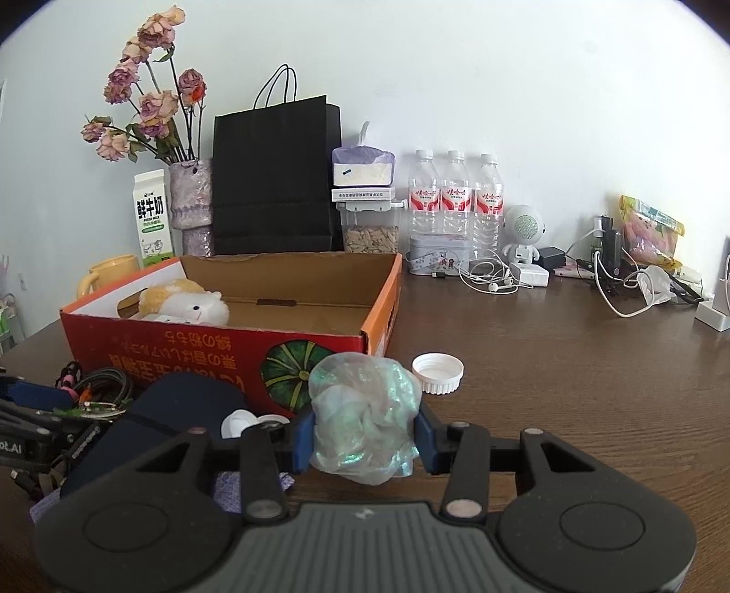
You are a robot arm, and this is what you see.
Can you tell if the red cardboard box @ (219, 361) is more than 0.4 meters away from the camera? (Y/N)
N.

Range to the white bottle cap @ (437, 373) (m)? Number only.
0.269

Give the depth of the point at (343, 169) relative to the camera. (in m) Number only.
0.524

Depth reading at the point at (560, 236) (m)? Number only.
0.628

